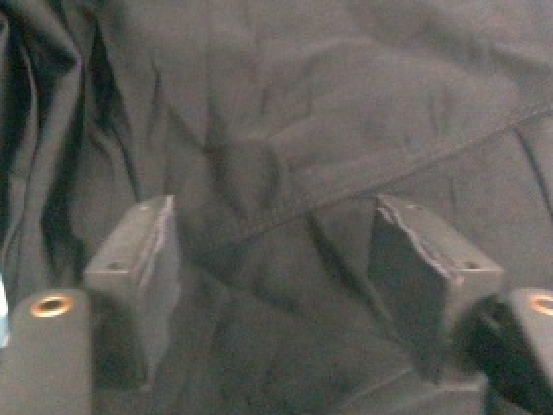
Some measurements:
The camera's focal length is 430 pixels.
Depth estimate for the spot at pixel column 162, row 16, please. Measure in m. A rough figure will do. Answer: ~0.17 metres
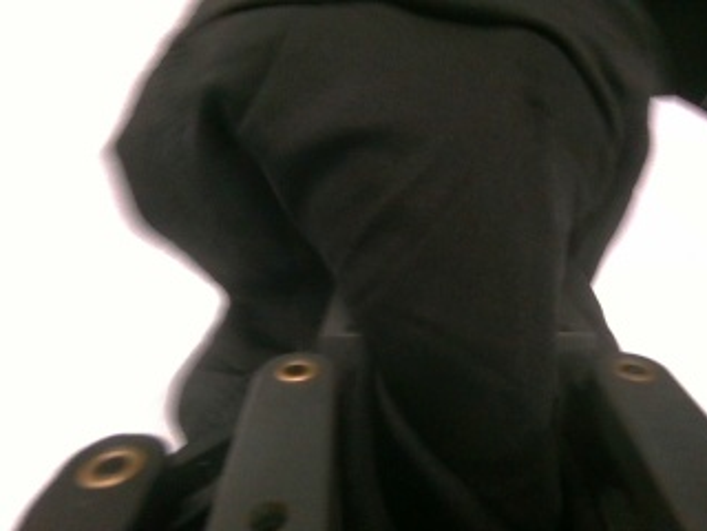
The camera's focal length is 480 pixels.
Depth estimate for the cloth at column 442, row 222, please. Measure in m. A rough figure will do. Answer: ~0.08 metres
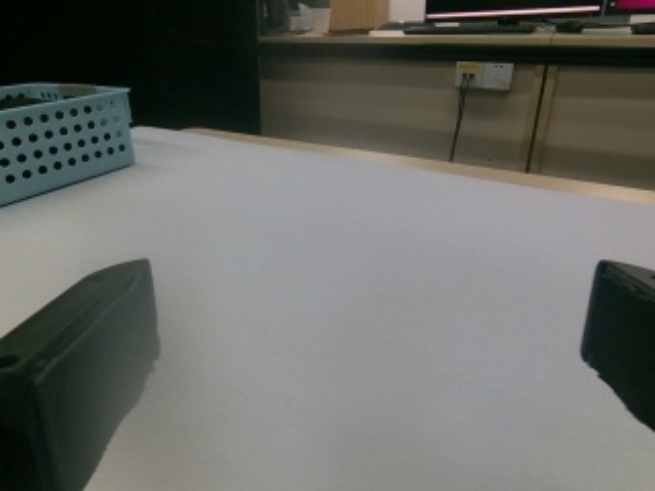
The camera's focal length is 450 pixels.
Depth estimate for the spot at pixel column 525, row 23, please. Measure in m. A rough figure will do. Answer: ~1.52 metres
